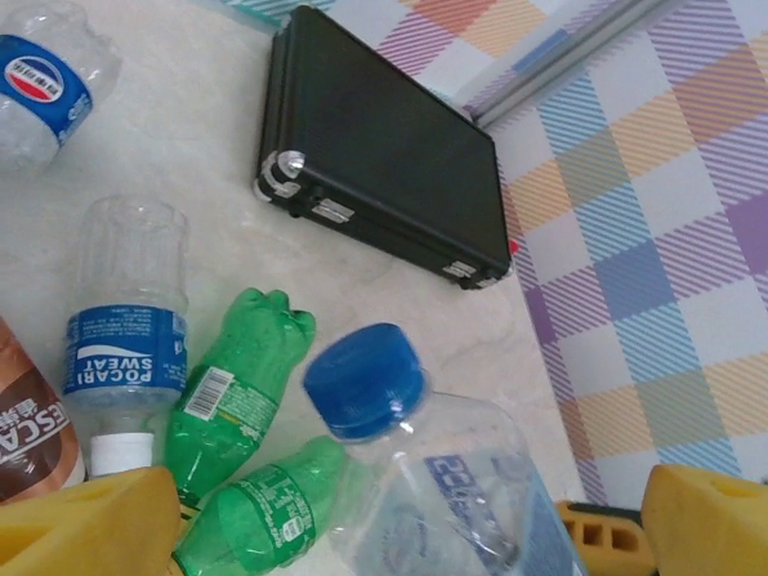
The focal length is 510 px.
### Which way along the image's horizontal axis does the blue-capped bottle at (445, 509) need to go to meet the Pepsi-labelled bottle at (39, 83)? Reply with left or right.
left

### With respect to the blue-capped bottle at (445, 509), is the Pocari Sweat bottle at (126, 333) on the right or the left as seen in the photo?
left

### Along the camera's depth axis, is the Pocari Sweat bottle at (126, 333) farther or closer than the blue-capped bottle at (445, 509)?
farther

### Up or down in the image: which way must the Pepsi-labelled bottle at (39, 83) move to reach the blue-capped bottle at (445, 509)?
down

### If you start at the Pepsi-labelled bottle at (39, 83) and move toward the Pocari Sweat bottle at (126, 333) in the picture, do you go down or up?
down

